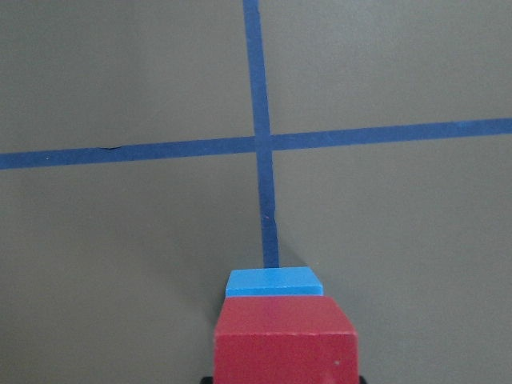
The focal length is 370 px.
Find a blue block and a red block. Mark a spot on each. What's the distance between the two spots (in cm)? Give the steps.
Blue block: at (290, 280), depth ≈ 20.5 cm
Red block: at (273, 339), depth ≈ 13.0 cm
Offset across the image ≈ 1.4 cm
Depth offset = 20.5 − 13.0 = 7.5 cm
Total distance = √(offset across the image² + depth offset²) = √(1.4² + 7.5²) = 7.6 cm
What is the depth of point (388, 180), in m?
0.234
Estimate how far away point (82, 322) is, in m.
0.237
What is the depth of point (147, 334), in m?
0.237
